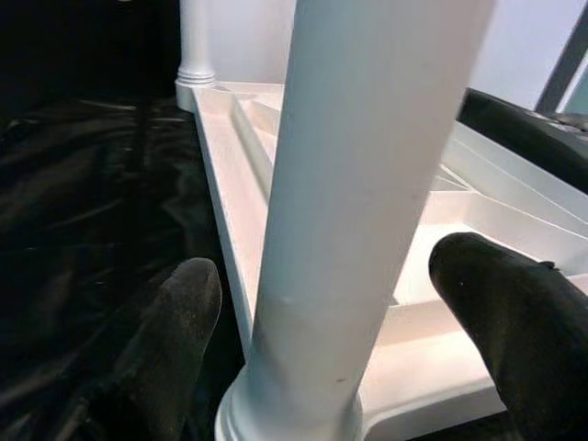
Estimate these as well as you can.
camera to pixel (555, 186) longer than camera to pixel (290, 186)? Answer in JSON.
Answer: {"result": true}
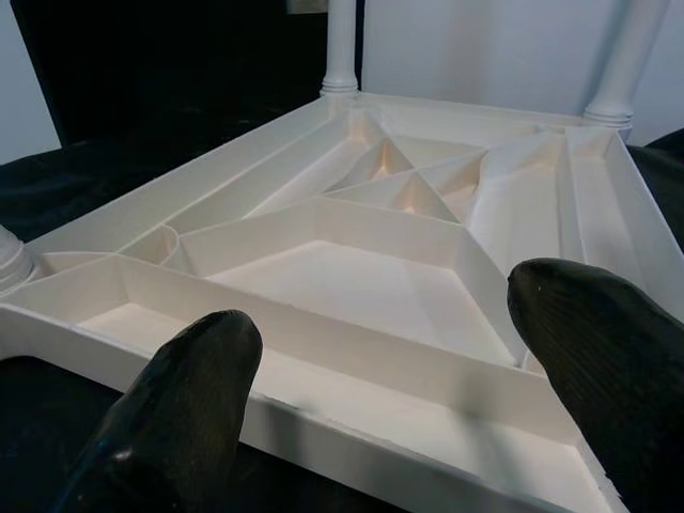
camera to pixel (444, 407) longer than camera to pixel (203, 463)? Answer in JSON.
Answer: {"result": true}
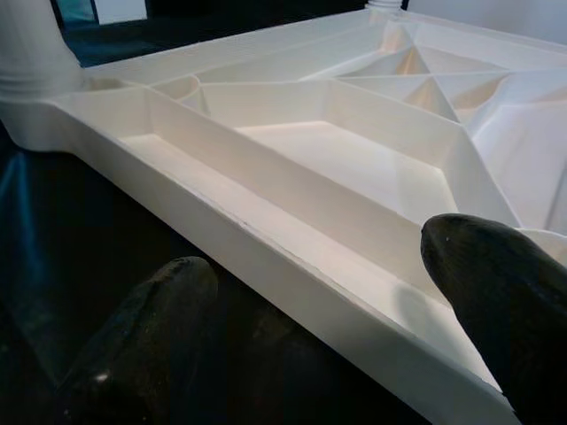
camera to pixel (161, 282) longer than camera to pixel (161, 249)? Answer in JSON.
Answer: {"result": false}
